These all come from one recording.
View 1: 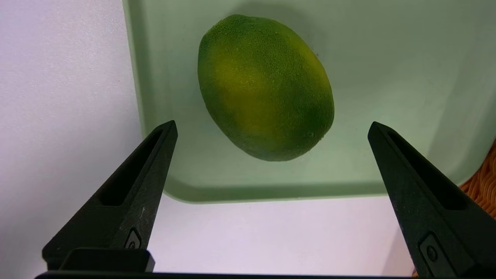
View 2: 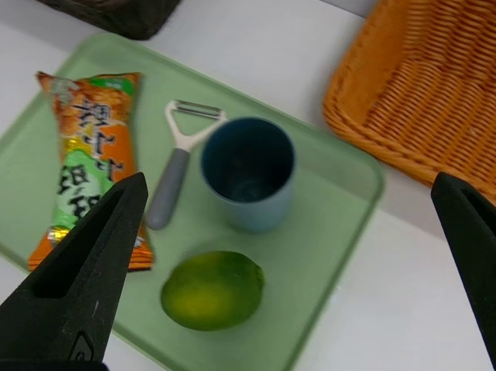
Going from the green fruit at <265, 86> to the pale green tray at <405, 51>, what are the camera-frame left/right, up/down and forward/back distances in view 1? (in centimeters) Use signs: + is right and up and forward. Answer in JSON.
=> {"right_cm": 10, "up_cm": 4, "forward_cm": 6}
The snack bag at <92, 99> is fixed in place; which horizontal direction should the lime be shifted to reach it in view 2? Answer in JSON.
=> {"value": "left"}
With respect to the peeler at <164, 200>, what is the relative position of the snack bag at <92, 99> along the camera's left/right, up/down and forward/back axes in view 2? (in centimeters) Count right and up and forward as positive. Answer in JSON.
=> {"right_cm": -7, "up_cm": 9, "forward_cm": -1}
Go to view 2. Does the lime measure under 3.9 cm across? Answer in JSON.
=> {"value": false}
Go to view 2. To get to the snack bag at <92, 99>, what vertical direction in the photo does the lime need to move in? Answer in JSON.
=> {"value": "up"}
